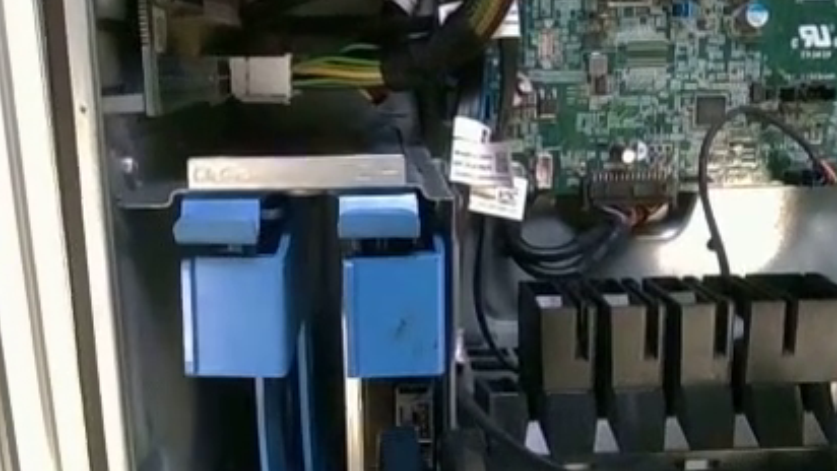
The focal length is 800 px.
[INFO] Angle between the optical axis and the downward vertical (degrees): 14
